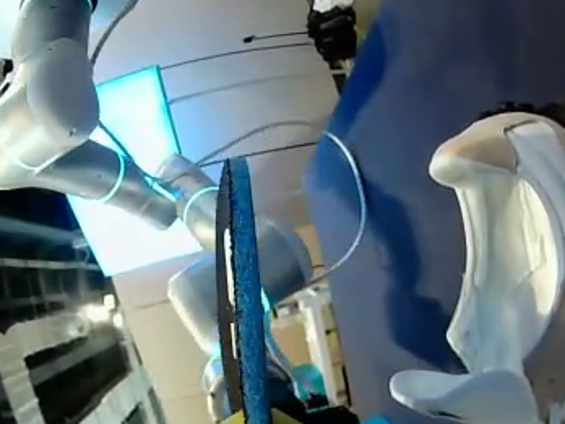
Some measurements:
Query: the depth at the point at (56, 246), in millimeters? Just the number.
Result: 4362
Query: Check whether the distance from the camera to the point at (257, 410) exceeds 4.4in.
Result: No
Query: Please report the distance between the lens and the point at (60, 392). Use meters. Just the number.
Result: 3.433
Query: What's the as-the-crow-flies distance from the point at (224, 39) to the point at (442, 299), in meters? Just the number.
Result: 2.423
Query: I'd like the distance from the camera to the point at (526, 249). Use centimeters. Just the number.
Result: 19.3
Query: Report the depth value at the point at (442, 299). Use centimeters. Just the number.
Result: 38.6
